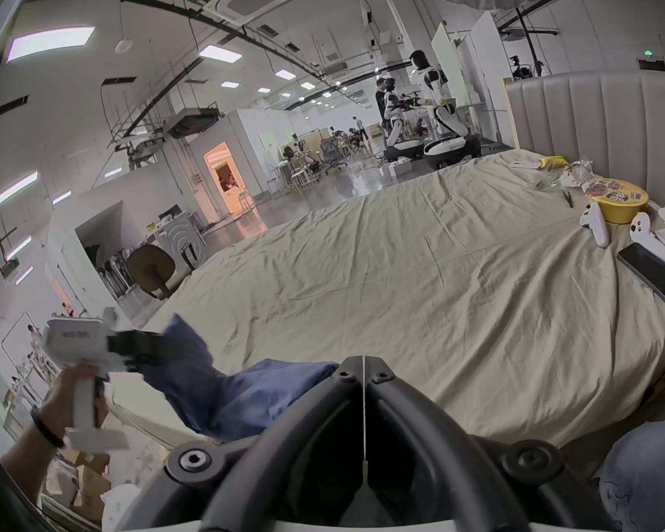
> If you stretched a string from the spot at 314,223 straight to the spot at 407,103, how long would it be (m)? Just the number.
2.25
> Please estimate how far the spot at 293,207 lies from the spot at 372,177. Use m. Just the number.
1.60
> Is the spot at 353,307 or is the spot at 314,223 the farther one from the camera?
spot at 314,223
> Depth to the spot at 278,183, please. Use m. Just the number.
7.19
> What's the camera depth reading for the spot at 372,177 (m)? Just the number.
3.99
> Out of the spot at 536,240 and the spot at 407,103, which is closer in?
spot at 536,240
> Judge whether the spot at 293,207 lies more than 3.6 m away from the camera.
Yes
